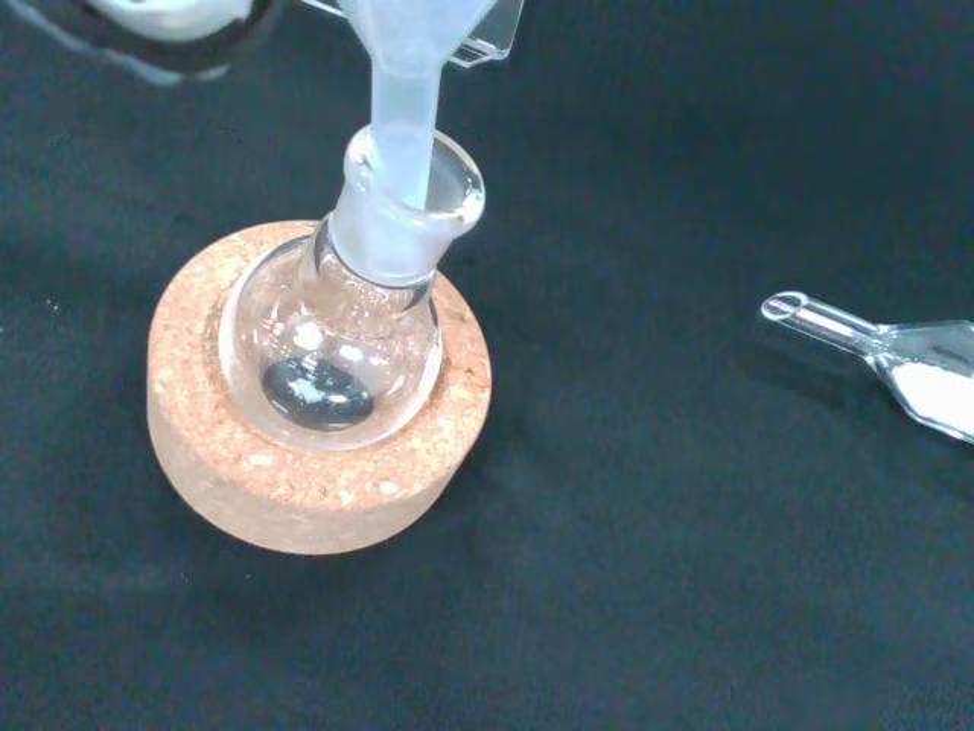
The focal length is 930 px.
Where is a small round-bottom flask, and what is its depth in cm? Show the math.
Position in the image: (329, 328)
Opposite edges: (259, 260), (434, 307)
Span in pixels = sqrt((434 - 259)^2 + (307 - 260)^2) = 181 px
Physical span ≈ 4.0 cm
Depth = focal length * physical span / span in pixels = 930 * 4.0 / 181 = 20.6 cm
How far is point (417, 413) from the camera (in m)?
0.21
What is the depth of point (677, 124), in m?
0.35
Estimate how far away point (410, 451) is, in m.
0.21
